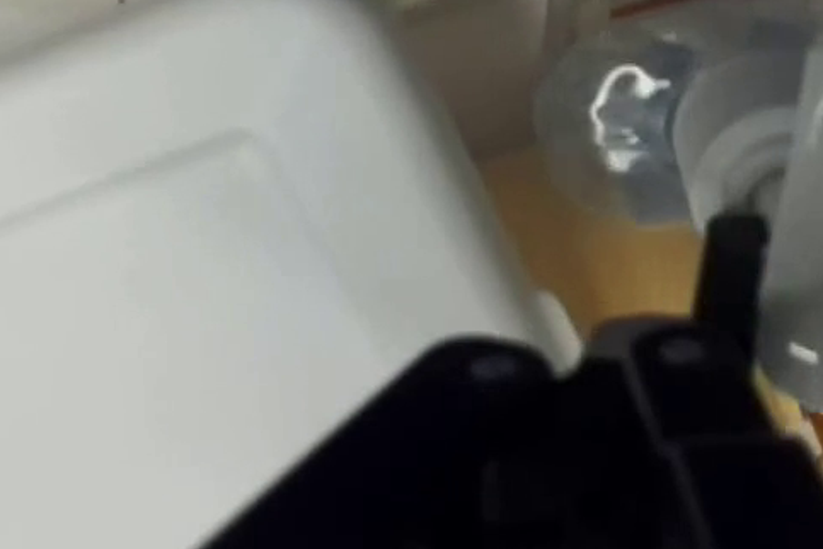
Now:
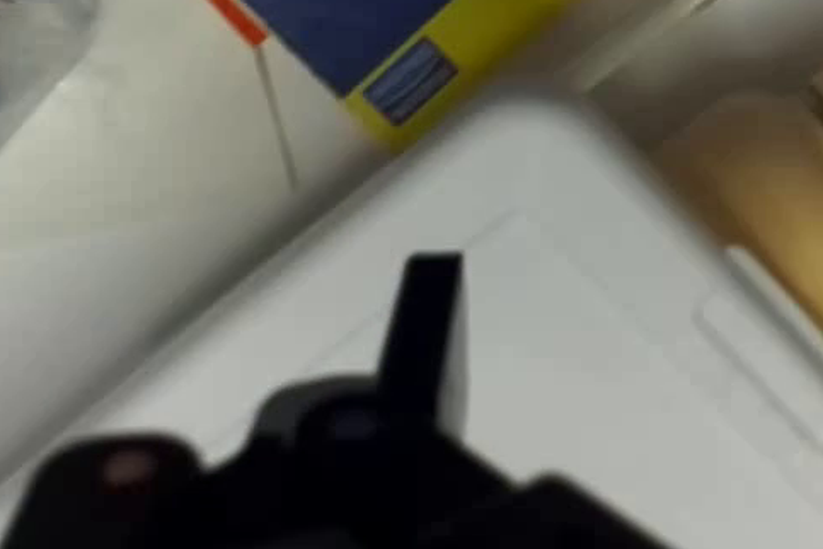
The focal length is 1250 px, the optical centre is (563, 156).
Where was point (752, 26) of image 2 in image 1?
hidden
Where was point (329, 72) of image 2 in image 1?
out of view
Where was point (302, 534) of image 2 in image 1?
on the gripper
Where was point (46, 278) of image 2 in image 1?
out of view
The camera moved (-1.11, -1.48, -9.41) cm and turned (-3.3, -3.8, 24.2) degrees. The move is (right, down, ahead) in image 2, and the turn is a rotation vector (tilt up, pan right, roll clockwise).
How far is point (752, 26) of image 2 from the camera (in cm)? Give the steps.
Match in image 1: hidden, so can't triangulate
Depth ≈ 40.7 cm
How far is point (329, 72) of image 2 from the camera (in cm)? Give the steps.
Match in image 1: out of view, so can't triangulate
Depth ≈ 36.1 cm
